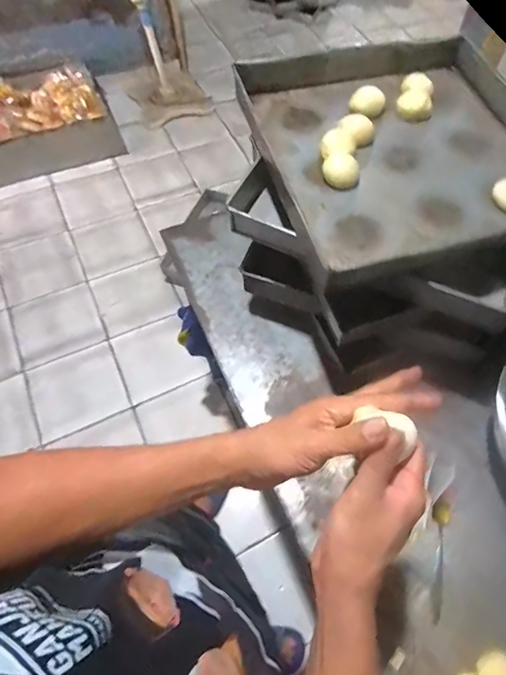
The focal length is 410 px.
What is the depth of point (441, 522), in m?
0.640
